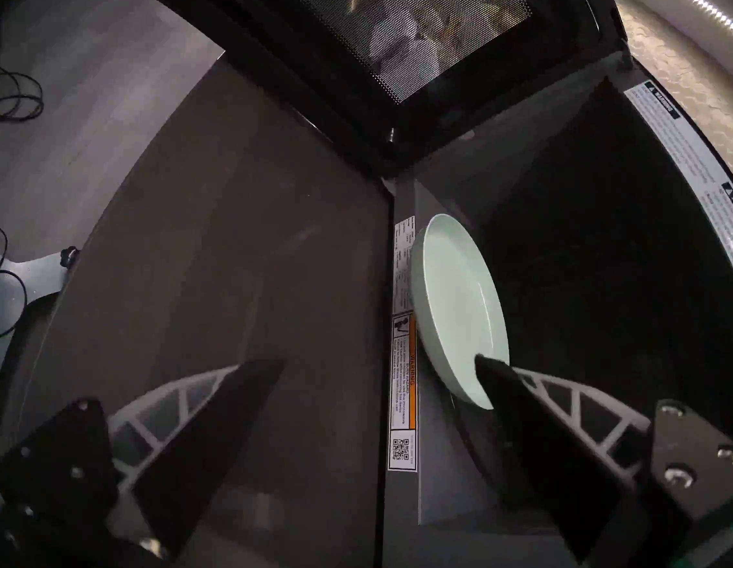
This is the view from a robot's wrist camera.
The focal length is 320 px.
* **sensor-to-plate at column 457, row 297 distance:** 32.4 centimeters
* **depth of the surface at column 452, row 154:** 34.9 centimeters
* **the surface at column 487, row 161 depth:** 34.7 centimeters
